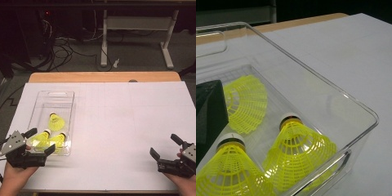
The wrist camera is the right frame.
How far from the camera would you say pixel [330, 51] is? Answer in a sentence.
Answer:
It's roughly 403 mm from the lens.
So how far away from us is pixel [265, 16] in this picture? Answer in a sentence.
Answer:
It's roughly 1699 mm from the lens.
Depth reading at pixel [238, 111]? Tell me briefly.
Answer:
Roughly 230 mm from the viewpoint.
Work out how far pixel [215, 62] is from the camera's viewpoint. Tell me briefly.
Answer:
Roughly 295 mm.
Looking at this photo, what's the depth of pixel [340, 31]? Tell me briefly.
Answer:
510 mm.
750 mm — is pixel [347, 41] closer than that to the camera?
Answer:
Yes.
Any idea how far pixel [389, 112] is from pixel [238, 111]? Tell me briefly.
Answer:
~216 mm
